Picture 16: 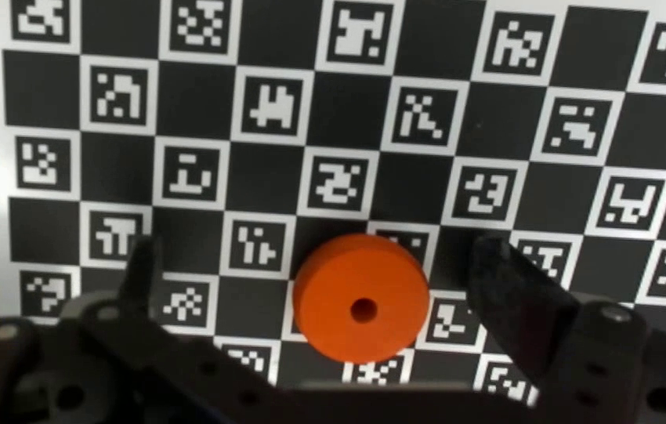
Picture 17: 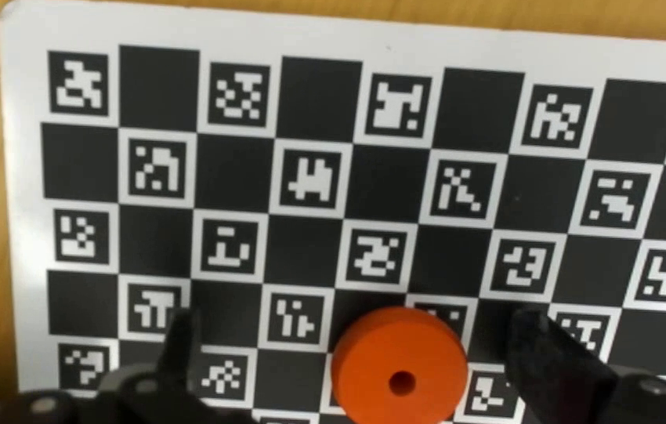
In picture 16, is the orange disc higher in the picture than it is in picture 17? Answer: yes
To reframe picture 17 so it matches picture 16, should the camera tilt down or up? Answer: down
